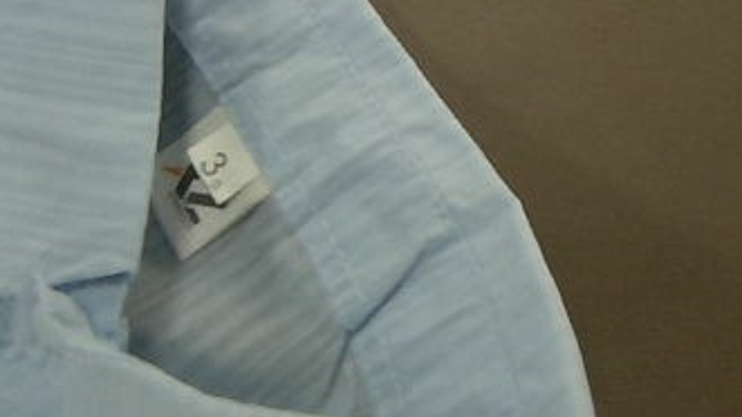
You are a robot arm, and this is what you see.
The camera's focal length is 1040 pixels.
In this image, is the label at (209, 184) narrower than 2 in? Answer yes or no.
yes
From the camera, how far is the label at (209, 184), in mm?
224 mm
